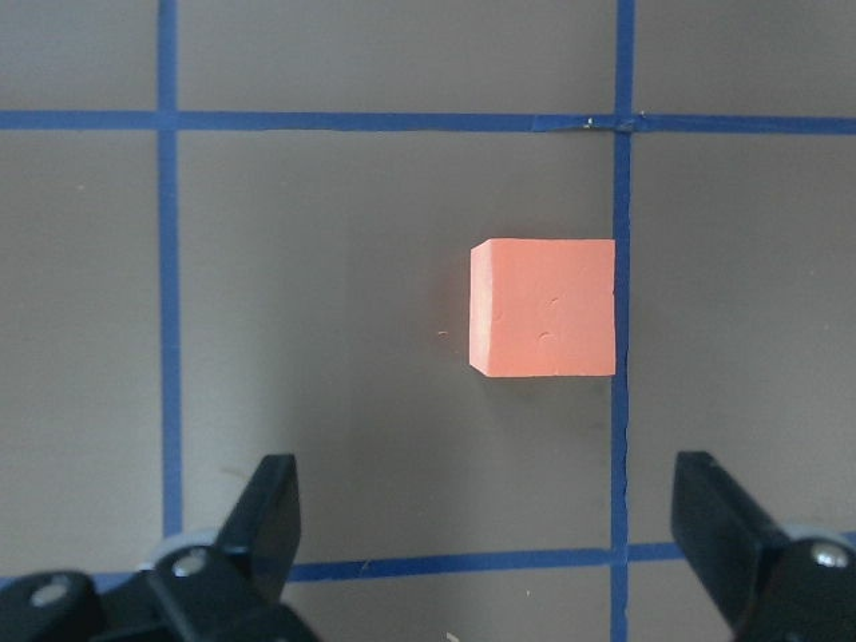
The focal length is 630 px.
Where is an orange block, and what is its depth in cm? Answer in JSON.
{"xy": [542, 308], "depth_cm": 27.8}
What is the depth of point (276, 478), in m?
0.13
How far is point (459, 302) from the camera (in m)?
0.34
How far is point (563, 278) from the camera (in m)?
0.28
